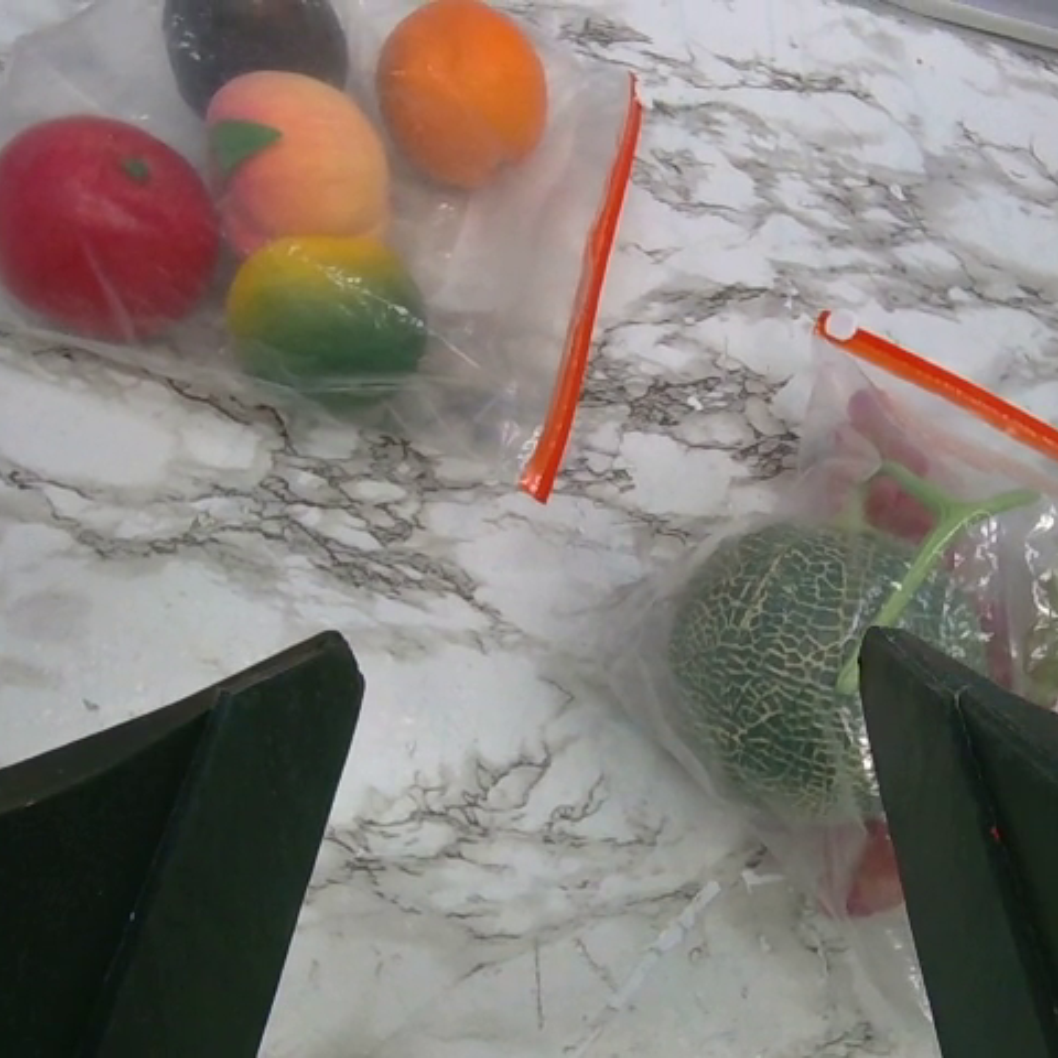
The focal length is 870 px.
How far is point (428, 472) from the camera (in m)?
0.38
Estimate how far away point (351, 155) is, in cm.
33.4
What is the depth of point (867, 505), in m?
0.31
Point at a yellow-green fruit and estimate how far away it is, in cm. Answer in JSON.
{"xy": [325, 318], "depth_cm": 30.7}
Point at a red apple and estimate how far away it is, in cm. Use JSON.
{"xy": [100, 232], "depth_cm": 30.4}
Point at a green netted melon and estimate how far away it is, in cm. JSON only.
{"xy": [776, 611], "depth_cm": 28.7}
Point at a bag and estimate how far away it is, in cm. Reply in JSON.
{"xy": [340, 208], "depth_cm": 33.2}
